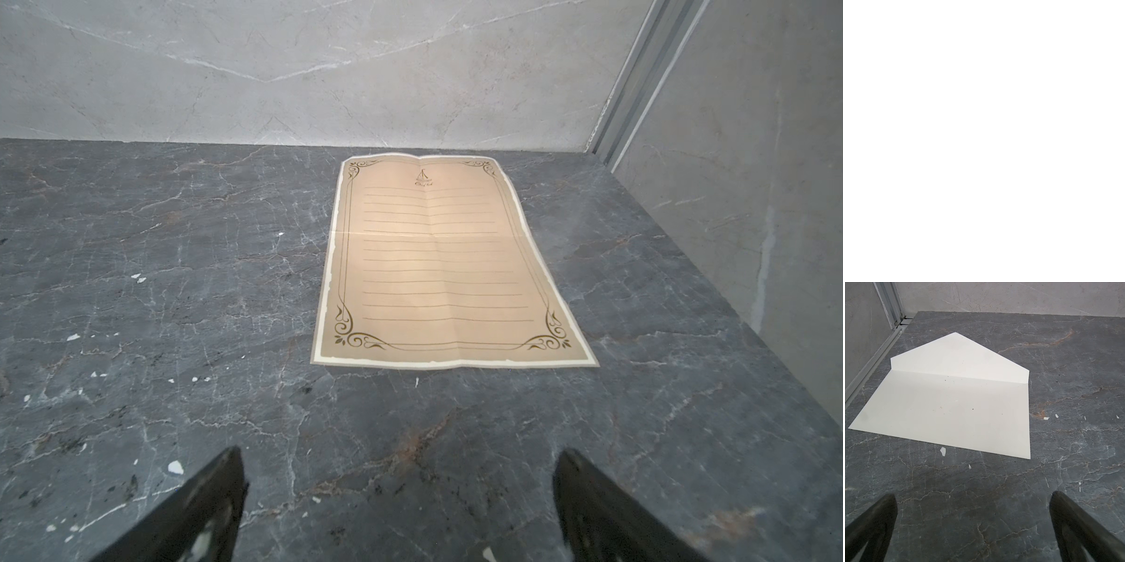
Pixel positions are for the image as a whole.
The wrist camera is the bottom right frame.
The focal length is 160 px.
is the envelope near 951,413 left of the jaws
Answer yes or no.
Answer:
Yes.
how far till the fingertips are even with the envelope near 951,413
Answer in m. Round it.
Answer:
0.12
